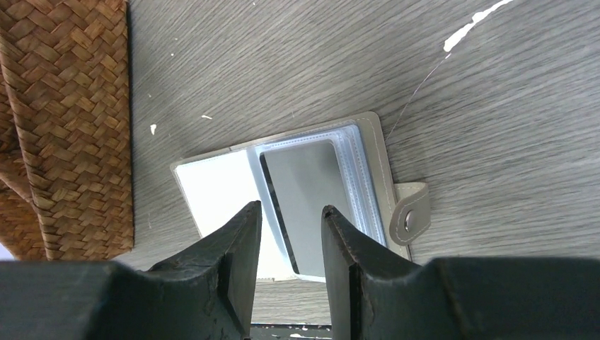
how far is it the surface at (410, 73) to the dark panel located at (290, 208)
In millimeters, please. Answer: They're about 103 mm apart.
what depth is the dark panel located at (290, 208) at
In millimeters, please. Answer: 194 mm.
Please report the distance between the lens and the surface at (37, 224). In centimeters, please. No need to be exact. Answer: Close to 34 cm.
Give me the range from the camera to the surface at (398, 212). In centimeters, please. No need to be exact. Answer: I'd estimate 13 cm.
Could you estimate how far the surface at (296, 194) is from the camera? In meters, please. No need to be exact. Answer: 0.19 m from the camera.
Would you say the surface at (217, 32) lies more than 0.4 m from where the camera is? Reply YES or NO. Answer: NO.
